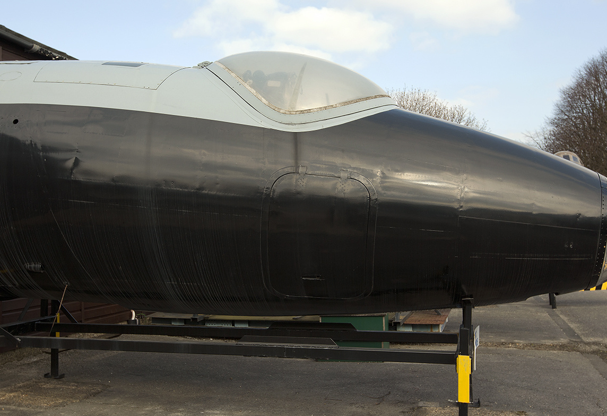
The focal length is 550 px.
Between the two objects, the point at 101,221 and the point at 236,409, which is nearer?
the point at 101,221

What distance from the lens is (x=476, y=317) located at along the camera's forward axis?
11.4 meters

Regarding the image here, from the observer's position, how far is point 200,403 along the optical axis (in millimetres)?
5499

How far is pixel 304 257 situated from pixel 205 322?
3.16 m

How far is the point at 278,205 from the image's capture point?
394cm

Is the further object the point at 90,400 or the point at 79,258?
the point at 90,400

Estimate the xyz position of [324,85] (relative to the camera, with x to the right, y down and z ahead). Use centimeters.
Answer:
(16, -95, 430)

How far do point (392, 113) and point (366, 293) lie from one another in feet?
4.56

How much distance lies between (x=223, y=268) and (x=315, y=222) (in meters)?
0.82

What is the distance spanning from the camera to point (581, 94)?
3727 centimetres

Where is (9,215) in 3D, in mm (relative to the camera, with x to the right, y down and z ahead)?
(-2380, 60, 4365)

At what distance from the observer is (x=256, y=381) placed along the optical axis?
6413 mm

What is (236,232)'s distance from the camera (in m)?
4.02

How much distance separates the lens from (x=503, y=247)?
13.0ft

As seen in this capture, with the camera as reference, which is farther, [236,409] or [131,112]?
[236,409]

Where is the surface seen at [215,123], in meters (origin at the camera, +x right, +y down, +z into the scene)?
(-0.67, -0.64, 4.16)

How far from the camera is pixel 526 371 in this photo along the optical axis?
703 centimetres

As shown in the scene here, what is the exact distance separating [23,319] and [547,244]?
20.2 feet

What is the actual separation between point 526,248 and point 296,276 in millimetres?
1662

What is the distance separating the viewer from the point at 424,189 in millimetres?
3928

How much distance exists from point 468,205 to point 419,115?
2.84 feet

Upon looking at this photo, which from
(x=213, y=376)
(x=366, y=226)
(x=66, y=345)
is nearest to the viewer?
(x=366, y=226)

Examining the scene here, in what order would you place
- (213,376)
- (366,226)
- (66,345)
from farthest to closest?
(213,376), (66,345), (366,226)
